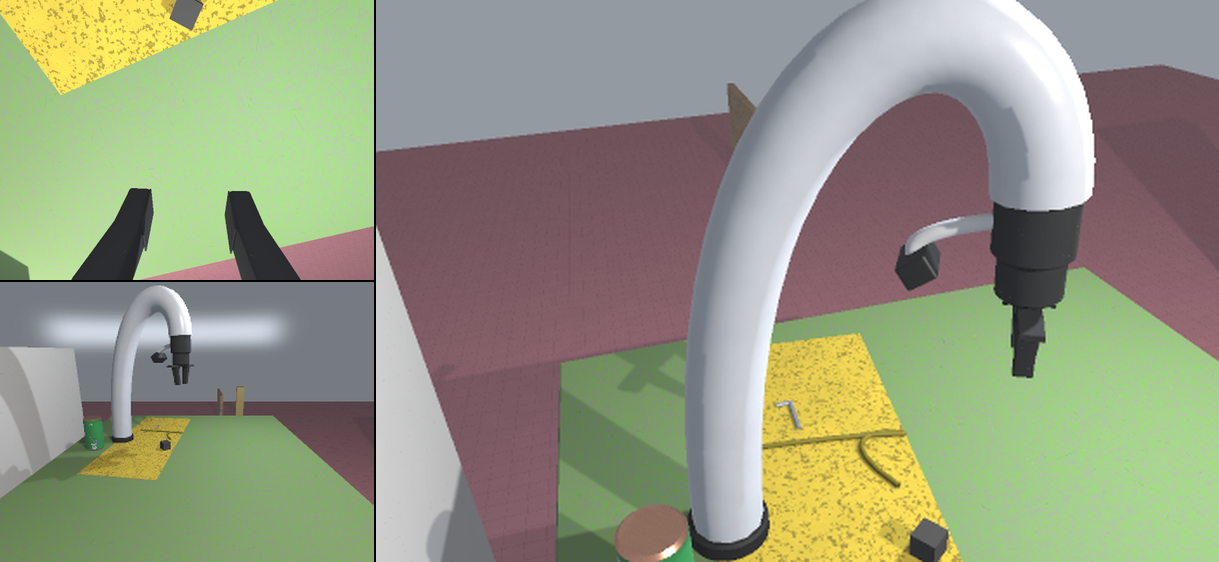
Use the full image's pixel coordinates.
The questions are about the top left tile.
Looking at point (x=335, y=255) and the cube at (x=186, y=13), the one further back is point (x=335, y=255).
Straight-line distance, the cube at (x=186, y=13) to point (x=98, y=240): 22 inches.
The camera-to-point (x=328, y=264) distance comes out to 76 inches.
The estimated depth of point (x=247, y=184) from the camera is 17 inches.
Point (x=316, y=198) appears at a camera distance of 18 inches.
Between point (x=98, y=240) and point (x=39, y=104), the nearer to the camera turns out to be point (x=39, y=104).
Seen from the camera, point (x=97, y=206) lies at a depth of 20 inches.
